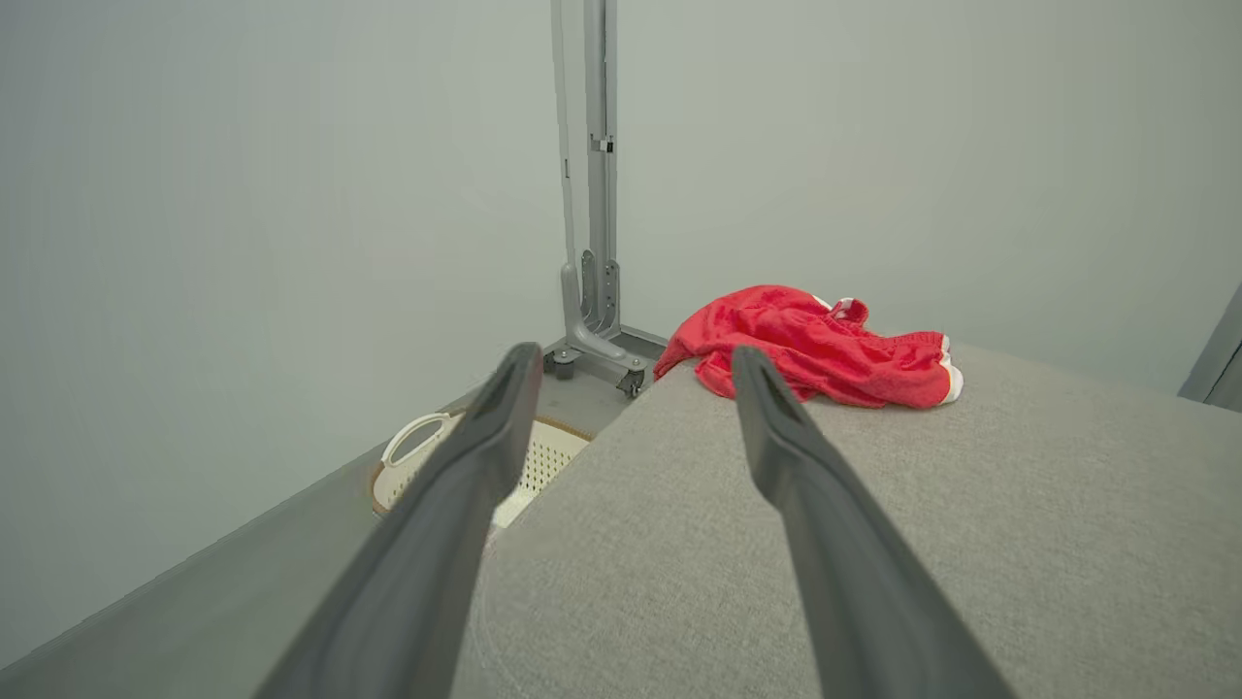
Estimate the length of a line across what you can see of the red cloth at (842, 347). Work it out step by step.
True size ≈ 22.5 cm
Opposite edges: (674, 336), (948, 354)
Size in pixels = √((948 − 674)² + (354 − 336)²) = 275 px
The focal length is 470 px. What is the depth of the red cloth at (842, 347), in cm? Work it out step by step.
Distance from the camera = focal length × true size / size in pixels = 470 × 22.5 / 275 = 38.5 cm
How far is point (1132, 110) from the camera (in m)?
0.529
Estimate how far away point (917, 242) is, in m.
0.720
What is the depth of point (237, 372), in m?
0.545
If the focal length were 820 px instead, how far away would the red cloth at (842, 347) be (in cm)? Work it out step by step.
Distance from the camera = focal length × true size / size in pixels = 820 × 22.5 / 275 = 67.1 cm
